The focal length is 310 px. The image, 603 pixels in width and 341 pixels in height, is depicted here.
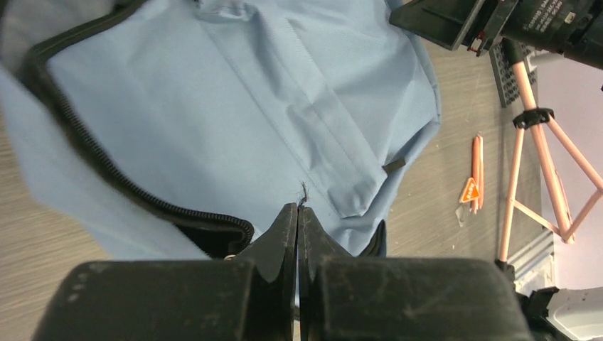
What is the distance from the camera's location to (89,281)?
0.033 meters

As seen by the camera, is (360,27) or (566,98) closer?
(360,27)

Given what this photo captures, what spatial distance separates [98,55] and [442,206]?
0.531 m

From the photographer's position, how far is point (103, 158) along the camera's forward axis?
0.738 feet

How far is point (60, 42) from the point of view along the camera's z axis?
8.79 inches

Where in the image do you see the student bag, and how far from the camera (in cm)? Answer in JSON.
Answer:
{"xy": [213, 106], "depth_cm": 25.8}

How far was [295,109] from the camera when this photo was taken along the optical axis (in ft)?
0.926

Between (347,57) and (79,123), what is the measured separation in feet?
0.766

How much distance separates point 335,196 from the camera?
0.303 metres

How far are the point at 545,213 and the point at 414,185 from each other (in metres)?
0.504

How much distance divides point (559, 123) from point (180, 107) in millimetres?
829

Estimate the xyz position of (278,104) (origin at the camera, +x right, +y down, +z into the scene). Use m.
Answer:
(-0.021, -0.061, 0.279)

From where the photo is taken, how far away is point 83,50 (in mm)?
228

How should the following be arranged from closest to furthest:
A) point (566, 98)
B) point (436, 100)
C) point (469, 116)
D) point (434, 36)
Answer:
point (434, 36), point (436, 100), point (469, 116), point (566, 98)

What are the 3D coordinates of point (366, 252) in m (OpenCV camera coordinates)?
(0.062, 0.077, 0.292)

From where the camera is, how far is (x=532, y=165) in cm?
70.3

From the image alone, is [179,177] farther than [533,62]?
No

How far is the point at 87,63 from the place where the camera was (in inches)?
9.01
